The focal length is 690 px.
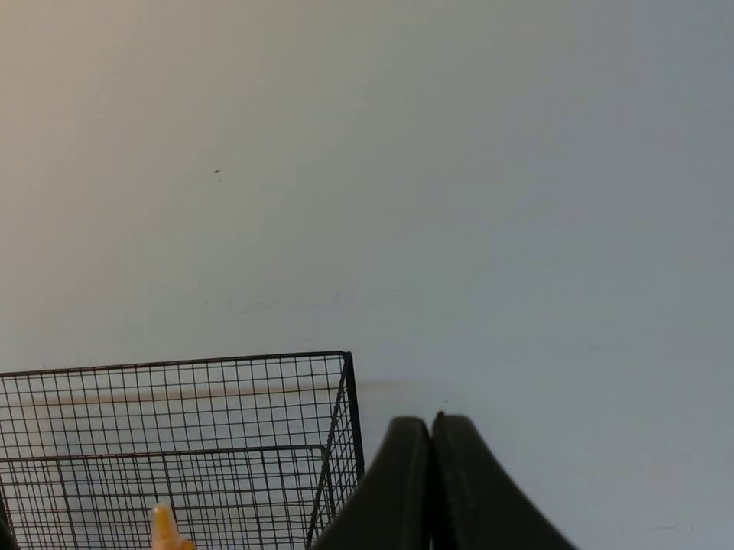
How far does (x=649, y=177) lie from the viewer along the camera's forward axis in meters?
0.57

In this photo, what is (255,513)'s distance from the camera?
0.69 metres

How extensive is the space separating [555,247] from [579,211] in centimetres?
3.6

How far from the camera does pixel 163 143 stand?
24.65 inches

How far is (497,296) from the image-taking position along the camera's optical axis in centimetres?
60.9

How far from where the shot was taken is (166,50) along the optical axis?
0.61 m

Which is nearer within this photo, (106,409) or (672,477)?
(672,477)

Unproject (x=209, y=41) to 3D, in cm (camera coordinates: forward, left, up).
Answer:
(60.0, 13.2, 19.7)

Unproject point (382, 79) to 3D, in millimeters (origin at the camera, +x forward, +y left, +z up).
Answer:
(584, -13, 163)

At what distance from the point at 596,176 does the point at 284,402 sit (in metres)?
0.35

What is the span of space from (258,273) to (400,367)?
0.511 feet

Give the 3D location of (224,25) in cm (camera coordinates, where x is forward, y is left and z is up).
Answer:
(59.5, 11.9, 20.9)

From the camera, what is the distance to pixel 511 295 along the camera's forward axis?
0.61 meters

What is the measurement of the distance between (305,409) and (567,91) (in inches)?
14.55

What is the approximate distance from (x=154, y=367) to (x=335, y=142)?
278 millimetres

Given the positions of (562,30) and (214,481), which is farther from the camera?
(214,481)

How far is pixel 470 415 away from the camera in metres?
0.64

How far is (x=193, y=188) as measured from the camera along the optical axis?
0.63 meters

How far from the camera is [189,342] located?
26.26 inches

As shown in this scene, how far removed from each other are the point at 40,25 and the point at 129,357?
0.997 ft

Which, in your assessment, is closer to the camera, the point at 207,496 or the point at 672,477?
the point at 672,477
